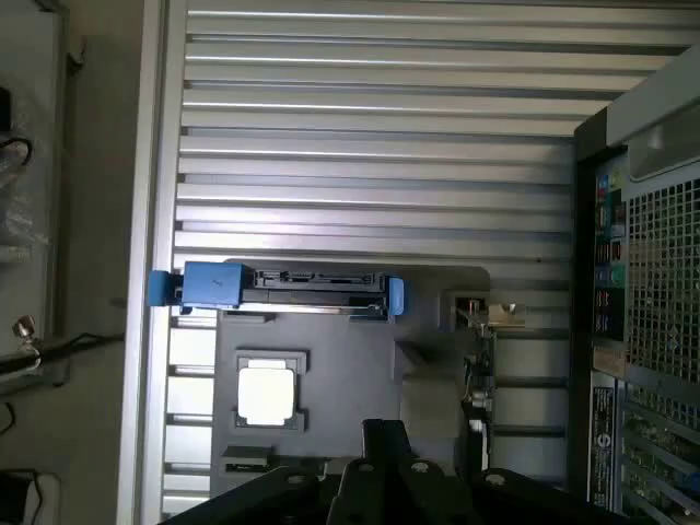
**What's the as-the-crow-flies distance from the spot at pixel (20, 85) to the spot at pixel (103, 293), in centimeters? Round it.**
roughly 57 centimeters

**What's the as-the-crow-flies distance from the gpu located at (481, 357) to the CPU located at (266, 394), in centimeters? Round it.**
roughly 16 centimeters

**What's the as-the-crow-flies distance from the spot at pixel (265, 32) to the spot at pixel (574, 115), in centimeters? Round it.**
roughly 27 centimeters

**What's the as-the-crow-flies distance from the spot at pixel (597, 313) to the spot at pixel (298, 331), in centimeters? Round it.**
roughly 23 centimeters

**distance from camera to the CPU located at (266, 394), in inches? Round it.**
roughly 13 inches

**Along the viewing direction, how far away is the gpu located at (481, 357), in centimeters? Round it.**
roughly 29 centimeters

